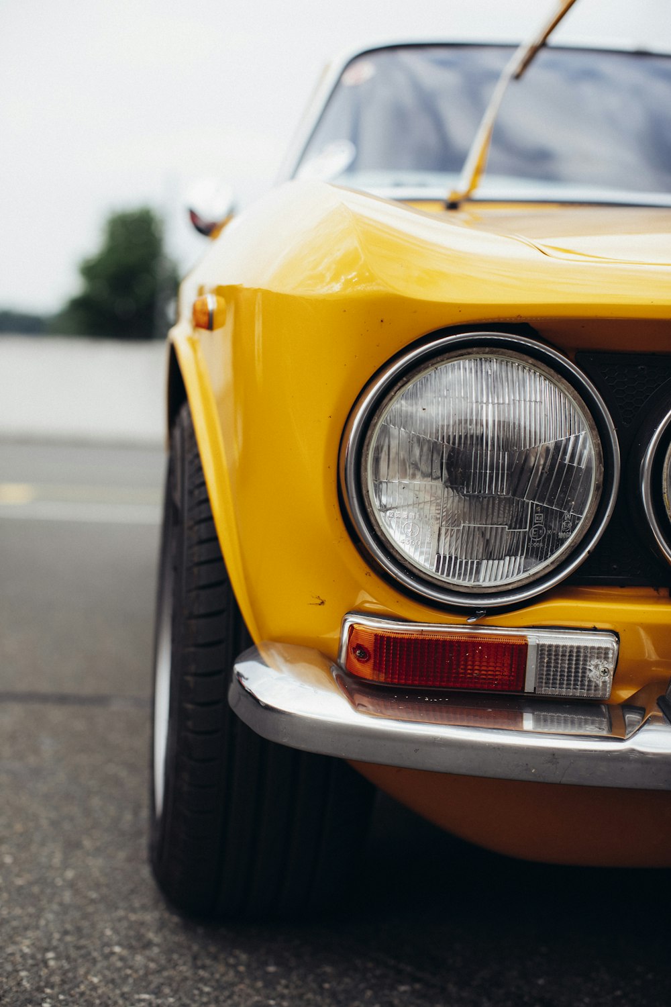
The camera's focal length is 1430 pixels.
the headlight glass @ column 482, row 469 depth from viewpoint ... 104 cm
Euclidean the wheel @ column 215, row 759–the chrome headlight ring @ column 404, row 380 ... 39 cm
the headlight glass @ column 482, row 469 est. width ... 17 cm
object width the chrome headlight ring @ column 404, row 380 ... 20 cm
the wheel - width ... 16 cm
the wheel observed depth ... 121 cm
